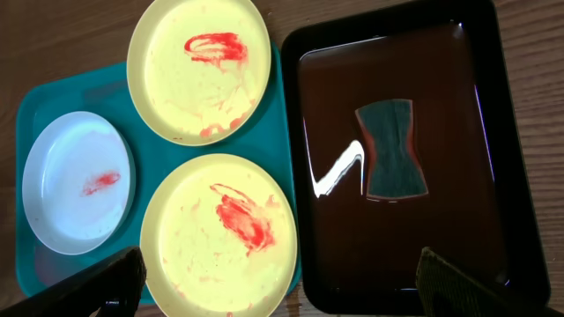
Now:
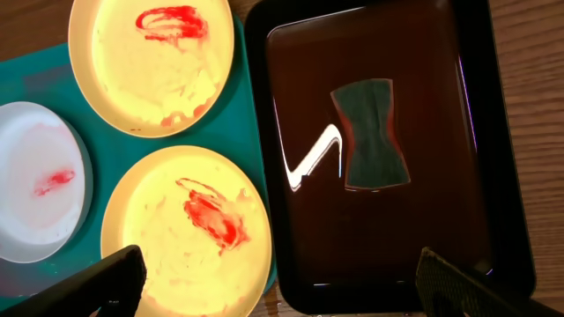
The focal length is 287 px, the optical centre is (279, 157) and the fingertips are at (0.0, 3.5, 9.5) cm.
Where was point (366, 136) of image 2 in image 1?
[387, 150]
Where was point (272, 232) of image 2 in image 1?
[298, 236]
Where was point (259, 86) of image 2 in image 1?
[291, 103]
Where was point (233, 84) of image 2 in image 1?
[267, 101]
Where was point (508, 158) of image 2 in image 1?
[521, 173]
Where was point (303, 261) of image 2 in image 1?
[325, 265]
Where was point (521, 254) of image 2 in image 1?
[535, 267]
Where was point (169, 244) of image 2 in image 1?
[201, 243]
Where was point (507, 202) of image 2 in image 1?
[521, 216]
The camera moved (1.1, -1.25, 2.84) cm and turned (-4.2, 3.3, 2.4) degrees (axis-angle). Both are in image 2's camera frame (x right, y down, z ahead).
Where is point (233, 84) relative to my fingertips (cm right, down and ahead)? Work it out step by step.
In image 1: (267, 101)
Lens distortion: small
With the camera's turn undone = (267, 101) rotated by (4.2, -3.3, -2.4) degrees = (247, 79)
Parallax in x = 247 - 233 = 14 px
Pixels from centre = 247 - 279 = -32 px
Depth = (focal length * move right - pixels from centre * move ahead) / parallax = (287 * 1.1 - (-32) * 2.84) / 14 = (315.7 - (-90.88)) / 14 = 406.58 / 14 = 29.0 cm
Right of the camera = (x - centre x) * depth / focal length = (233 - 279) * 29.0 / 287 = -4.6 cm
Down from the camera = (y - centre y) * depth / focal length = (84 - 157) * 29.0 / 287 = -7.4 cm
Offset = (right, down, depth) - fingertips = (-4.6, -7.4, 29.0) - (0.0, 3.5, 9.5) = (-4.6, -10.9, 19.5) cm
Between the fingers? no
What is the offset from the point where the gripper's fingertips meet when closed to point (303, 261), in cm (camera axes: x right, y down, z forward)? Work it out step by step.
In image 1: (325, 265)
Lens distortion: small
With the camera's turn undone = (325, 265) rotated by (4.2, -3.3, -2.4) degrees = (311, 239)
Parallax in y = 239 - 261 = -22 px
Pixels from centre = 239 - 157 = 82 px
Depth = (focal length * move down - pixels from centre * move ahead) / parallax = (287 * (-1.25) - 82 * 2.84) / (-22) = (-358.75 - 232.88) / (-22) = -591.63 / (-22) = 26.9 cm
Right of the camera ~ 2.3 cm
Down from the camera ~ 9.9 cm
Offset = (right, down, depth) - fingertips = (2.3, 9.9, 26.9) - (0.0, 3.5, 9.5) = (2.3, 6.4, 17.4) cm
Between the fingers? no
